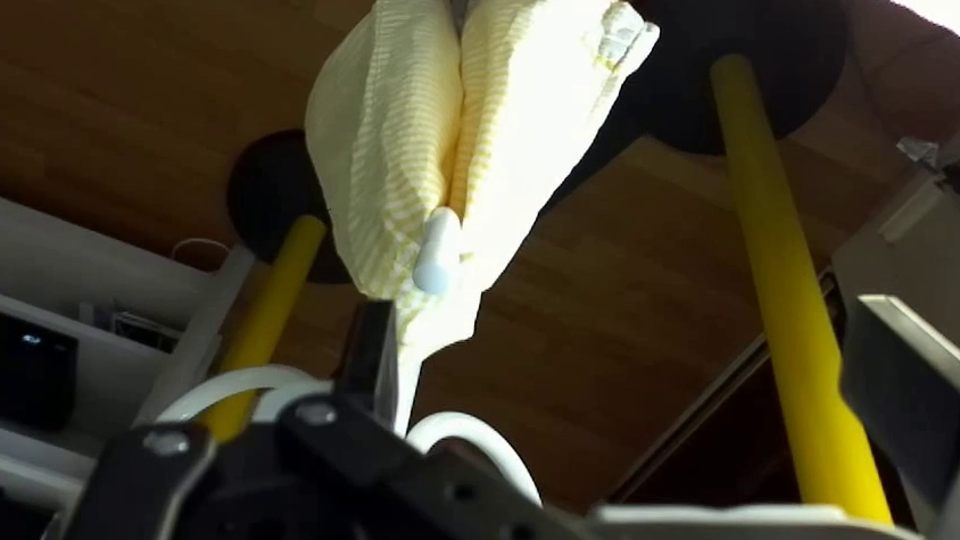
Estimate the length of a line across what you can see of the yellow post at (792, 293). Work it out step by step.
True span ≈ 6.2 cm
Opposite edges: (758, 304), (818, 285)
Span in pixels = √((818 - 758)² + (304 - 285)²) = 63 px
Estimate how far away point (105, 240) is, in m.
1.621
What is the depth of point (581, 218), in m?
1.537
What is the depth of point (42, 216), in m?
1.610
